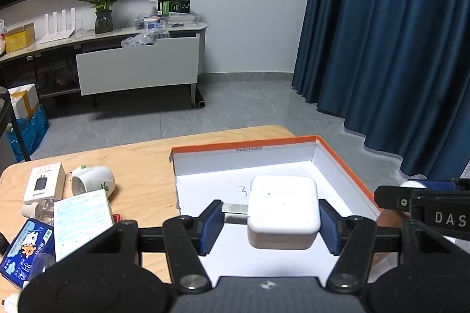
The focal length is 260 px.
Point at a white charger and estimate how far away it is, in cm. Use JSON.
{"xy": [283, 215], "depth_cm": 12.3}
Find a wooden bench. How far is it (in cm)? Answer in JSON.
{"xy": [140, 160], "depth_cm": 36.9}
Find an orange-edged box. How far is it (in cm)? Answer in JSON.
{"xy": [343, 163], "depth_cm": 34.4}
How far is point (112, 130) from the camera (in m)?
1.08
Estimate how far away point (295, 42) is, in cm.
177.1
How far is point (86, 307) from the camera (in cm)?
4.1
